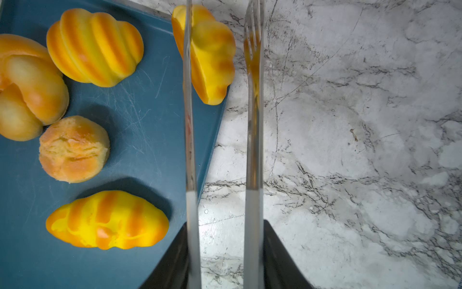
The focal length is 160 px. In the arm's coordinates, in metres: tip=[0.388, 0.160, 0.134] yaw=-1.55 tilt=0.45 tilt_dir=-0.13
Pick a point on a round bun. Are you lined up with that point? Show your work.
Round bun: at (74, 141)
Where the gripper would land: (219, 178)
Offset right in the picture ≈ -0.147 m
Offset up in the picture ≈ 0.048 m
Picture right, in the arm's axes = (cos(yaw), sin(yaw)) = (cos(-1.55), sin(-1.55)) = (0.021, -1.000)
Picture up, in the arm's axes = (-sin(yaw), cos(yaw)) = (1.000, 0.021)
Move = offset right · picture right + offset up · picture up = -0.147 · (0.021, -1.000) + 0.048 · (1.000, 0.021) = (0.045, 0.148) m
New position = tip + move = (0.388, 0.160) + (0.045, 0.148) = (0.433, 0.308) m
Distance to move = √(0.045² + 0.148²) = 0.155 m
Lined up (within 0.02 m)? 0.155 ≥ 0.02, so no
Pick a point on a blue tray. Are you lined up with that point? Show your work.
Blue tray: at (138, 109)
Where the gripper would land: (219, 178)
Offset right in the picture ≈ -0.100 m
Offset up in the picture ≈ 0.083 m
Picture right, in the arm's axes = (cos(yaw), sin(yaw)) = (cos(-1.55), sin(-1.55)) = (0.021, -1.000)
Picture up, in the arm's axes = (-sin(yaw), cos(yaw)) = (1.000, 0.021)
Move = offset right · picture right + offset up · picture up = -0.100 · (0.021, -1.000) + 0.083 · (1.000, 0.021) = (0.081, 0.102) m
New position = tip + move = (0.388, 0.160) + (0.081, 0.102) = (0.469, 0.262) m
Distance to move = √(0.081² + 0.102²) = 0.130 m
Lined up (within 0.02 m)? 0.130 ≥ 0.02, so no
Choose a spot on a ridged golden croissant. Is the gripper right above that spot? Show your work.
Ridged golden croissant: at (95, 44)
Where the gripper would land: (219, 178)
Offset right in the picture ≈ -0.121 m
Offset up in the picture ≈ 0.135 m
Picture right, in the arm's axes = (cos(yaw), sin(yaw)) = (cos(-1.55), sin(-1.55)) = (0.021, -1.000)
Picture up, in the arm's axes = (-sin(yaw), cos(yaw)) = (1.000, 0.021)
Move = offset right · picture right + offset up · picture up = -0.121 · (0.021, -1.000) + 0.135 · (1.000, 0.021) = (0.132, 0.124) m
New position = tip + move = (0.388, 0.160) + (0.132, 0.124) = (0.520, 0.284) m
Distance to move = √(0.132² + 0.124²) = 0.181 m
Lined up (within 0.02 m)? 0.181 ≥ 0.02, so no
